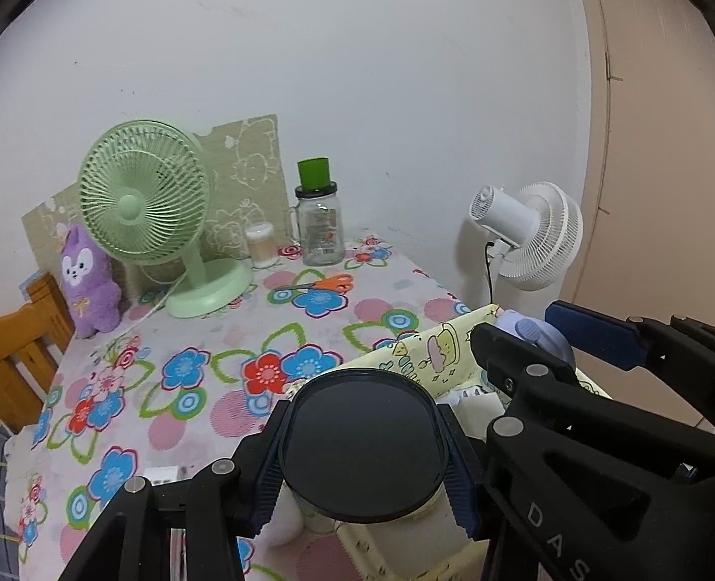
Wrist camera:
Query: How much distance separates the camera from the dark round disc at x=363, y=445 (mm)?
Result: The camera is 91 mm from the dark round disc at x=363, y=445.
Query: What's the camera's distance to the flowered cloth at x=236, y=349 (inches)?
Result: Close to 15.0 in.
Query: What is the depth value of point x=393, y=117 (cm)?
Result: Point x=393, y=117 sits about 60.4 cm away.
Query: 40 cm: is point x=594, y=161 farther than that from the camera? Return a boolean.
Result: true
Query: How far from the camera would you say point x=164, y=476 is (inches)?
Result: The depth is 8.1 in.
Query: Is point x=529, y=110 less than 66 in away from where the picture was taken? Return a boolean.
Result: true
